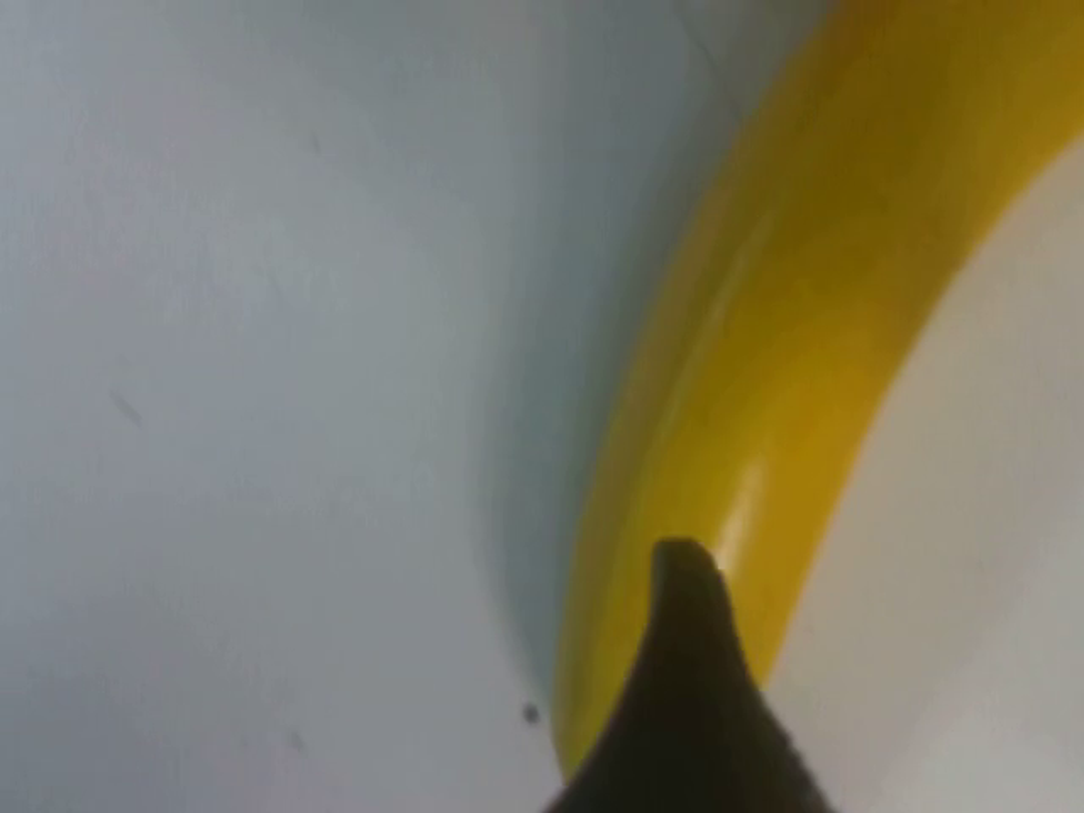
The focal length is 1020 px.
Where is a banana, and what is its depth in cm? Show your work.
Pixel: (920, 110)
Edge pixels: (660, 294), (872, 416)
Apparent span = √((872 - 660)² + (416 - 294)²) = 245 px
Physical span ≈ 3.9 cm
Depth = focal length × physical span / apparent span = 1020 × 3.9 / 245 = 16.2 cm
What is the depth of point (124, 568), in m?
0.216
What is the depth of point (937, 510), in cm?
18.9
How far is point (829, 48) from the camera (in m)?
0.156
